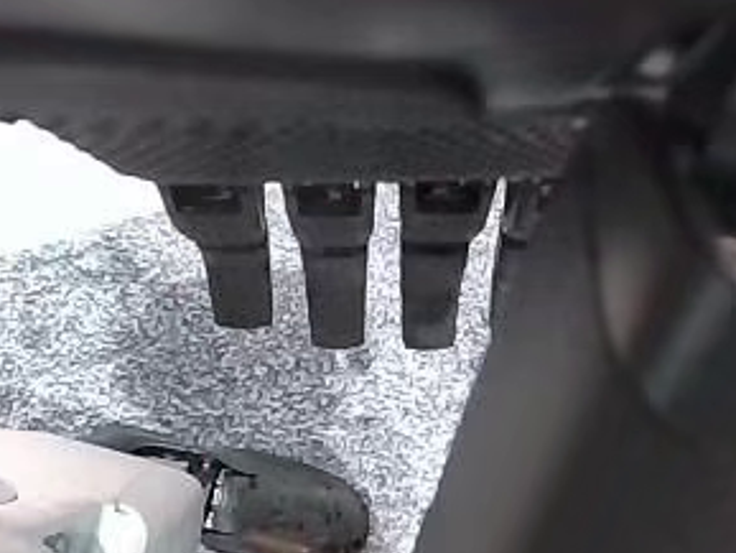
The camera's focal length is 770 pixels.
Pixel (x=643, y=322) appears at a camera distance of 0.055 m.
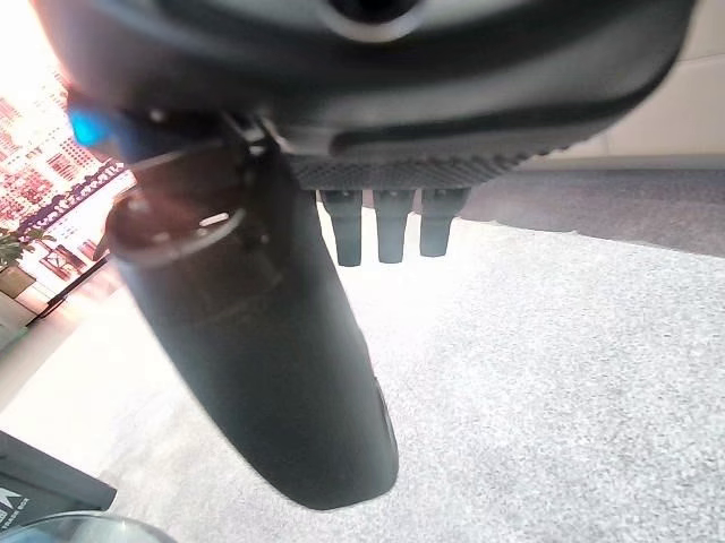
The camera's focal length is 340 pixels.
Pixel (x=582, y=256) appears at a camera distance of 0.571 m.
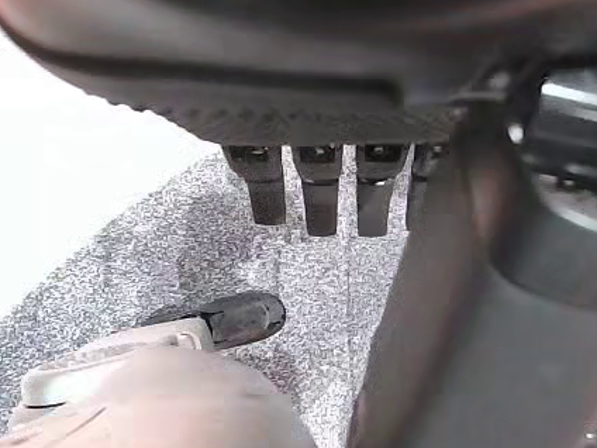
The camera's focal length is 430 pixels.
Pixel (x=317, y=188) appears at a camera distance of 0.170 m.
